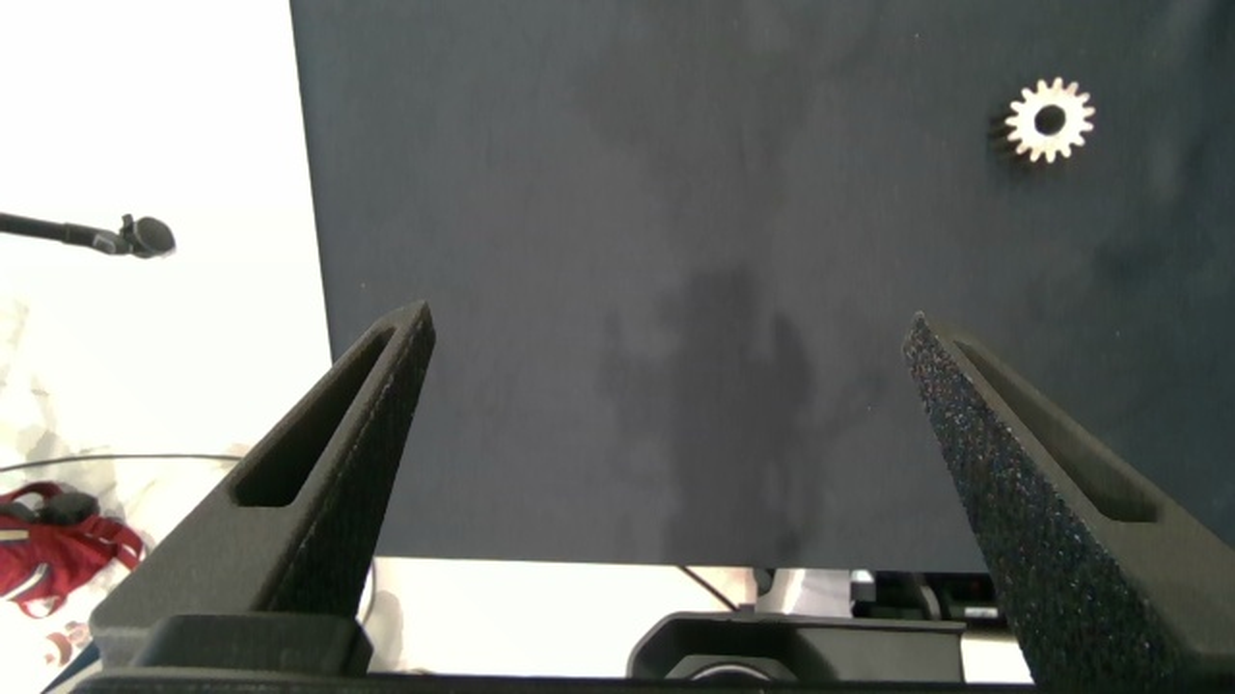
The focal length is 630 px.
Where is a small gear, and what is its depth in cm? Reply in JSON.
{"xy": [1048, 122], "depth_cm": 33.5}
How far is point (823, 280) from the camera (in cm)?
38.1
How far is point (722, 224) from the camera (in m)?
0.39
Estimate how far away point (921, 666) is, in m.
0.39
